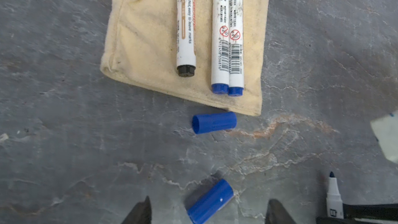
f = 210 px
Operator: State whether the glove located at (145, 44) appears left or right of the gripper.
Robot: left
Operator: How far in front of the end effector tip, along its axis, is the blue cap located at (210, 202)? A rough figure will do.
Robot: 4 centimetres
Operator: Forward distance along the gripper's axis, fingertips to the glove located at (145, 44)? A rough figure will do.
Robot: 9 centimetres
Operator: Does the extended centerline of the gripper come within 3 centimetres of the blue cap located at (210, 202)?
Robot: nope
